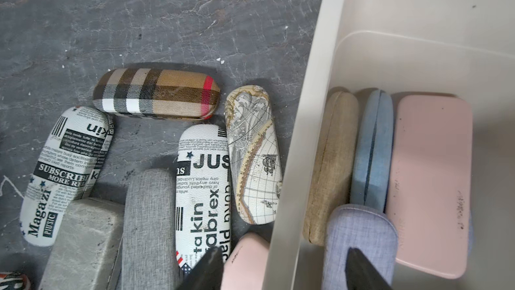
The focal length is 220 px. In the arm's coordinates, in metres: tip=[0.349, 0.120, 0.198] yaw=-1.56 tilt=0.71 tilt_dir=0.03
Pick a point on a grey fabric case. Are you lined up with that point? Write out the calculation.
Grey fabric case: at (77, 286)
Where the gripper would land if lowered straight down: (289, 249)
Gap right in the picture: about -0.226 m
Gap up in the picture: about -0.068 m
Picture right, in the arm's axes = (cos(yaw), sin(yaw)) = (cos(-1.56), sin(-1.56)) = (0.011, -1.000)
Picture up, in the arm's axes = (-sin(yaw), cos(yaw)) = (1.000, 0.011)
Move = gap right * picture right + gap up * picture up = -0.226 * (0.011, -1.000) + (-0.068) * (1.000, 0.011) = (-0.070, 0.225) m
Goal = tip + move = (0.349, 0.120) + (-0.070, 0.225) = (0.279, 0.345) m
Distance to move = sqrt((-0.070)^2 + 0.225^2) = 0.236 m
Lined up (within 0.02 m)? 0.236 >= 0.02, so no
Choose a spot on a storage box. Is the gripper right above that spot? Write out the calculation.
Storage box: at (499, 37)
Where the gripper would land if lowered straight down: (289, 249)
Gap right in the picture: about 0.149 m
Gap up in the picture: about 0.127 m
Picture right, in the arm's axes = (cos(yaw), sin(yaw)) = (cos(-1.56), sin(-1.56)) = (0.011, -1.000)
Picture up, in the arm's axes = (-sin(yaw), cos(yaw)) = (1.000, 0.011)
Move = gap right * picture right + gap up * picture up = 0.149 * (0.011, -1.000) + 0.127 * (1.000, 0.011) = (0.129, -0.148) m
Goal = tip + move = (0.349, 0.120) + (0.129, -0.148) = (0.478, -0.028) m
Distance to move = sqrt(0.129^2 + (-0.148)^2) = 0.196 m
Lined up (within 0.02 m)? 0.196 >= 0.02, so no
